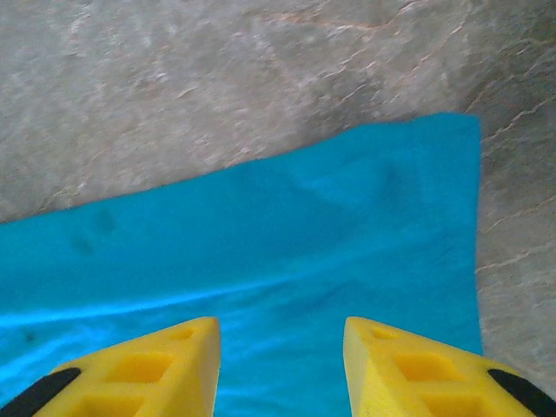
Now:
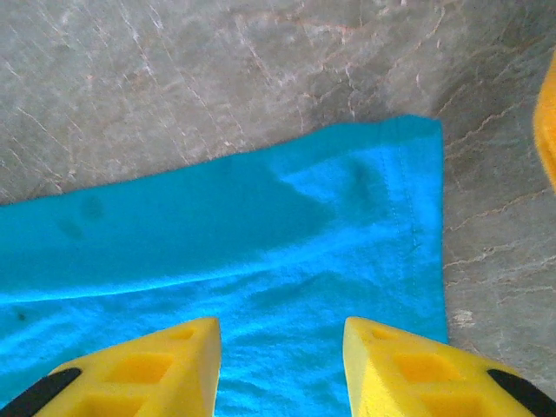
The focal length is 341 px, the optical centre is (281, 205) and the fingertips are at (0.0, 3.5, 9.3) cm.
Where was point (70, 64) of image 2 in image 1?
[81, 74]
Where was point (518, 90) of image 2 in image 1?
[549, 84]
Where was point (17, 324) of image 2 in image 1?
[25, 346]
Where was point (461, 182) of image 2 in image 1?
[492, 182]
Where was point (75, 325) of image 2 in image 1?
[86, 344]
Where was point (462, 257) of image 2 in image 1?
[495, 260]
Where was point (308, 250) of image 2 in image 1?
[334, 258]
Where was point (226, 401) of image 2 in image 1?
out of view
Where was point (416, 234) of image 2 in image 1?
[448, 238]
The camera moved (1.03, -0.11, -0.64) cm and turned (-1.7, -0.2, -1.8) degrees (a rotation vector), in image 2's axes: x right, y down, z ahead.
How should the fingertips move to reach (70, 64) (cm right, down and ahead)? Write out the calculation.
In image 1: (81, 74)
Lens distortion: small
Corrected for the turn = (81, 74) rotated by (1.7, 0.2, 1.8) degrees = (85, 56)
Disparity in x = 85 - 70 = 15 px
Pixels from centre = 85 - 281 = -196 px
Depth = (focal length * move right - pixels from centre * move ahead) / disparity = (341 * 1.03 - (-196) * (-0.64)) / 15 = (351.23 - 125.44) / 15 = 225.79 / 15 = 15.1 cm
Right of the camera: about -9.5 cm
Down from the camera: about -6.3 cm
From the fingertips = (right, down, depth) - fingertips = (-9.5, -6.3, 15.1) - (0.0, 3.5, 9.3) = (-9.5, -9.8, 5.8) cm
Between the fingers? no
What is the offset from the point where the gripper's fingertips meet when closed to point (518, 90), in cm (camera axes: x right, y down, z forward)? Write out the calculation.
In image 1: (549, 84)
Lens distortion: small
Corrected for the turn = (549, 84) rotated by (1.7, 0.2, 1.8) degrees = (558, 81)
Disparity in x = 558 - 518 = 40 px
Pixels from centre = 558 - 281 = 277 px
Depth = (focal length * move right - pixels from centre * move ahead) / disparity = (341 * 1.03 - 277 * (-0.64)) / 40 = (351.23 - (-177.28)) / 40 = 528.51 / 40 = 13.2 cm
Right of the camera = (x - centre x) * depth / focal length = (518 - 281) * 13.2 / 341 = 9.2 cm
Down from the camera = (y - centre y) * depth / focal length = (90 - 205) * 13.2 / 341 = -4.5 cm
From the fingertips = (right, down, depth) - fingertips = (9.2, -4.5, 13.2) - (0.0, 3.5, 9.3) = (9.2, -8.0, 3.9) cm
Between the fingers? no
